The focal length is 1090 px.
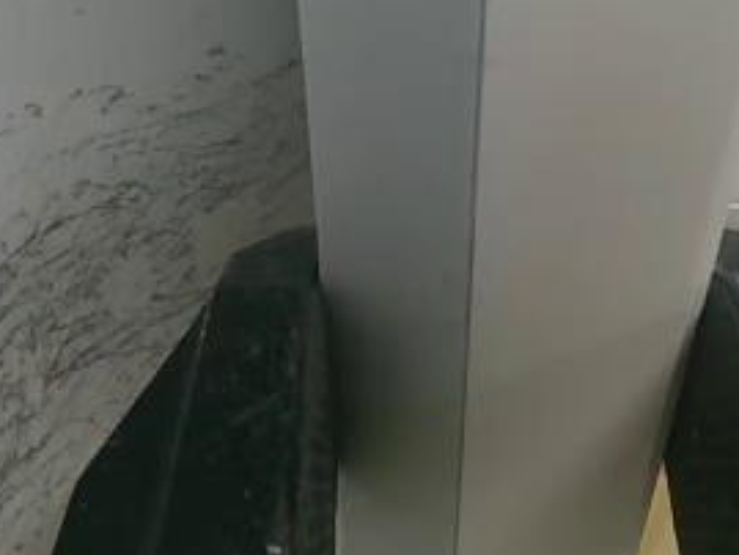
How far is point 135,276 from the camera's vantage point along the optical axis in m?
0.12

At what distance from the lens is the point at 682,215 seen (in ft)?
0.23

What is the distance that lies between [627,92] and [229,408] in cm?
3.2

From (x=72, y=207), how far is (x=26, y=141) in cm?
1.1

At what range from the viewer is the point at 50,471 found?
0.12m

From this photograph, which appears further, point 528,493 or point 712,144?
point 528,493

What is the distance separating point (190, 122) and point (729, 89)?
6.6 centimetres

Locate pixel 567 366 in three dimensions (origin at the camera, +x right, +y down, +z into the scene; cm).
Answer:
(1.4, 0.6, 7.9)

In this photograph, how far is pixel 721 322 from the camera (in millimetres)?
75

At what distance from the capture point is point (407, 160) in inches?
2.75

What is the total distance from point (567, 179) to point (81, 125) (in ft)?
0.17

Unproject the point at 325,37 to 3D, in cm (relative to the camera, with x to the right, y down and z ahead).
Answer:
(-0.3, -1.5, 6.7)

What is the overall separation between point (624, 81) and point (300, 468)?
1.19 inches

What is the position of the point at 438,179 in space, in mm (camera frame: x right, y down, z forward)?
(4, -6, 70)

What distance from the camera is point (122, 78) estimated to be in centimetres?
10.5

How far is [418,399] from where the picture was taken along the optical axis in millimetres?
83

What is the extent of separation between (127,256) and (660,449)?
2.37 inches

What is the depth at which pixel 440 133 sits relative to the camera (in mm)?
68

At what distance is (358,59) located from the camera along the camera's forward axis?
2.62 inches
